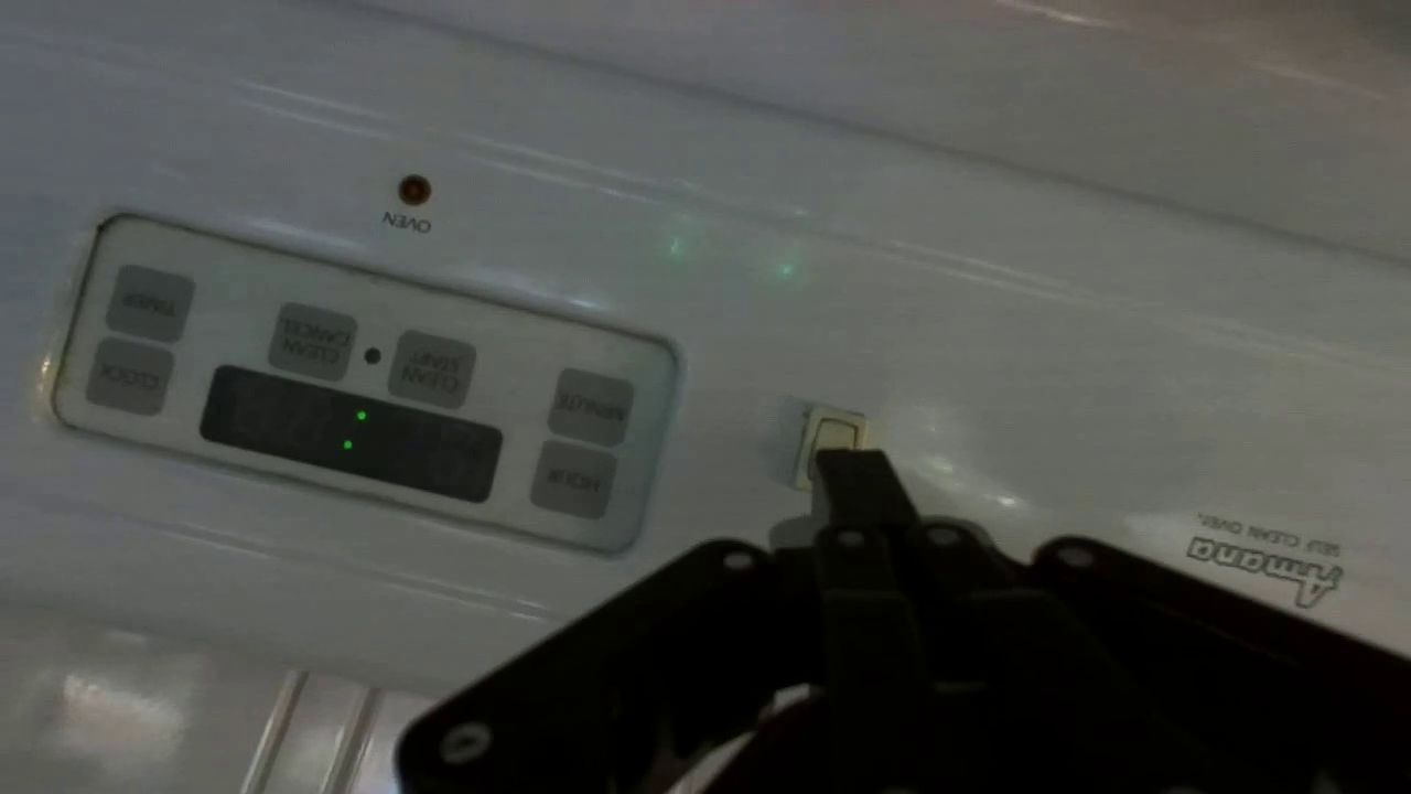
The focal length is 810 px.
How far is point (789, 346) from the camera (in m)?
0.199
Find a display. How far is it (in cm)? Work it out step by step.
Position in the image: (351, 432)
Opposite edges: (207, 400), (495, 467)
Size in pixels = √((495 − 207)² + (467 − 400)²) = 296 px
True size ≈ 7.1 cm
Distance from the camera = focal length × true size / size in pixels = 810 × 7.1 / 296 = 19.4 cm
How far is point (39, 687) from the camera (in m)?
0.259
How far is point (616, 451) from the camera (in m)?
0.198
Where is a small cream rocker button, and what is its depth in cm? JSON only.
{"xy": [835, 430], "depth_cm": 19.8}
